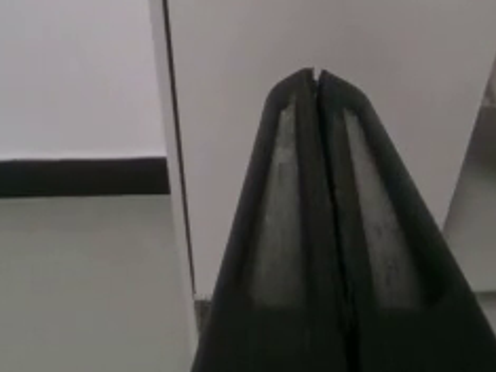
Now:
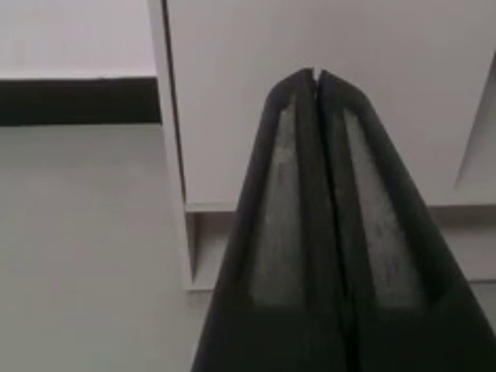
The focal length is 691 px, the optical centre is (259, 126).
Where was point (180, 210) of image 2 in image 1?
[189, 299]
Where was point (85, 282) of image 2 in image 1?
[104, 348]
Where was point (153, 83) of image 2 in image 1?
[162, 162]
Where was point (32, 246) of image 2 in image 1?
[56, 314]
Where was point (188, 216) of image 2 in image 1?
[196, 302]
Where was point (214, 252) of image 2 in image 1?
hidden
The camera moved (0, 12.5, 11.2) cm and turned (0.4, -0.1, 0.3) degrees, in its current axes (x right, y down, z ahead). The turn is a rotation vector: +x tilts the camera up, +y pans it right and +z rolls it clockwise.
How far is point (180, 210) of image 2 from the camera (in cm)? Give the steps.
In image 1: (189, 299)
Lens distortion: small
Corrected for the turn = (189, 299) rotated by (-0.4, 0.1, -0.3) degrees = (191, 304)
Disparity in y = 304 - 210 = 94 px
Pixels from centre = 304 - 126 = 178 px
Depth = (focal length * move down - pixels from centre * move ahead) / disparity = (691 * 12.5 - 178 * 11.2) / 94 = (8637.5 - 1993.6) / 94 = 6643.9 / 94 = 70.7 cm
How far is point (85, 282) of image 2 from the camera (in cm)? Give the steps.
In image 1: (104, 348)
Lens distortion: small
Corrected for the turn = (104, 348) rotated by (-0.4, 0.1, -0.3) degrees = (106, 354)
Disparity in y = 354 - 282 = 72 px
Pixels from centre = 354 - 126 = 228 px
Depth = (focal length * move down - pixels from centre * move ahead) / disparity = (691 * 12.5 - 228 * 11.2) / 72 = (8637.5 - 2553.6) / 72 = 6083.9 / 72 = 84.5 cm
